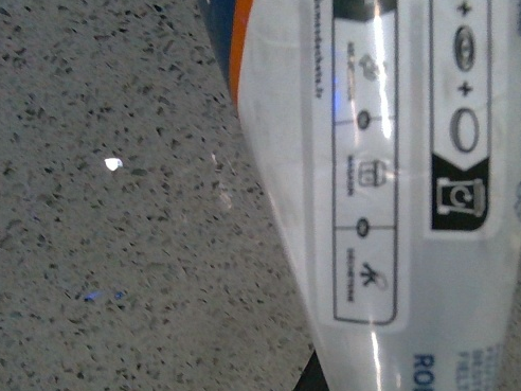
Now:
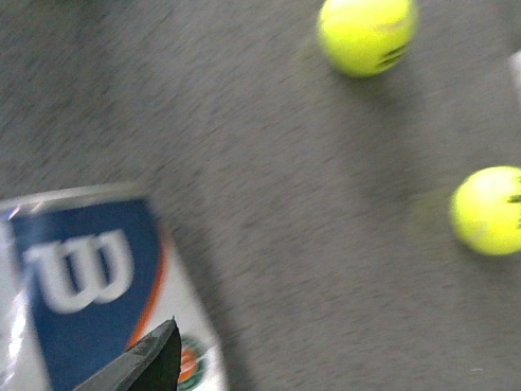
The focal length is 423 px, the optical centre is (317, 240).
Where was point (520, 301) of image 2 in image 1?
out of view
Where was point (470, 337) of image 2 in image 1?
out of view
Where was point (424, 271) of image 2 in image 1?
out of view
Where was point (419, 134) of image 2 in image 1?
out of view
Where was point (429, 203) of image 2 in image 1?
out of view
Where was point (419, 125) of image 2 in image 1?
out of view
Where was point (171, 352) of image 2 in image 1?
on the gripper
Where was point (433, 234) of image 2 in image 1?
out of view
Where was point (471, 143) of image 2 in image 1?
out of view
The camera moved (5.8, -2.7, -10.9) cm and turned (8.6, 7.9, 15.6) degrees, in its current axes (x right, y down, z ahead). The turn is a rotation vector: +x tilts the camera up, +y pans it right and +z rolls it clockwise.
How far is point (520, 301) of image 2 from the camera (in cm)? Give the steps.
Match in image 1: out of view, so can't triangulate
Estimated depth ≈ 37.7 cm
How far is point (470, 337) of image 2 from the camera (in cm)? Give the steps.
Match in image 1: out of view, so can't triangulate
Estimated depth ≈ 34.9 cm
